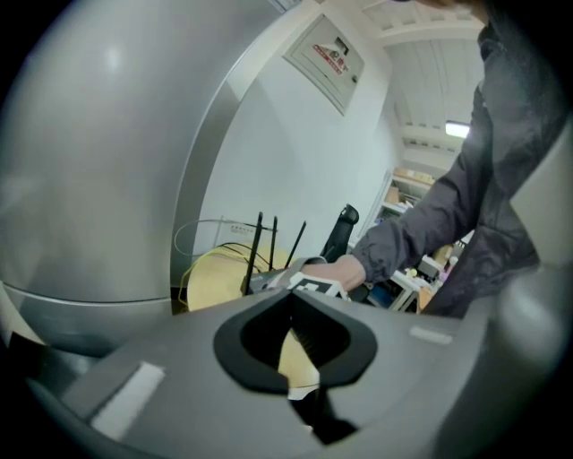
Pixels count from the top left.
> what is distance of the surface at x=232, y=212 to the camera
The depth is 56.7 cm.
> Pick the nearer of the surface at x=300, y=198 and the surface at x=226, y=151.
The surface at x=226, y=151 is closest.
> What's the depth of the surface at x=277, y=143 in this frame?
Looks like 54.1 cm.
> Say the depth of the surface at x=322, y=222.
It's 93.7 cm away.
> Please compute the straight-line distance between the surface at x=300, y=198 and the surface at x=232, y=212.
Roughly 37.0 cm.
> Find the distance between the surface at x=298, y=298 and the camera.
9.4 cm from the camera.
